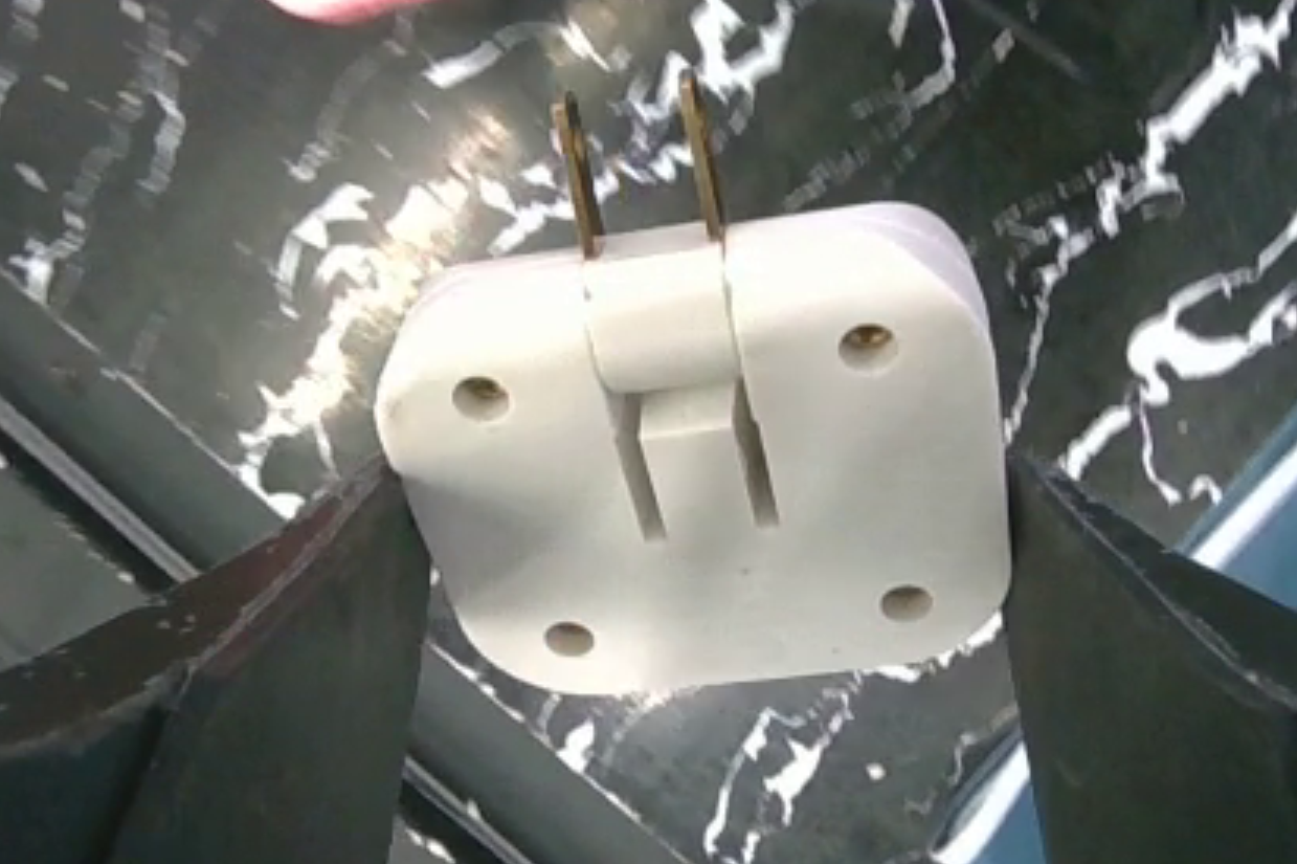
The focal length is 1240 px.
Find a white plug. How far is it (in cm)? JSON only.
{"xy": [695, 453], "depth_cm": 12.9}
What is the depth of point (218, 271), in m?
0.323
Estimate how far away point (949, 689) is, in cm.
30.2
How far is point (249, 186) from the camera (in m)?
0.318
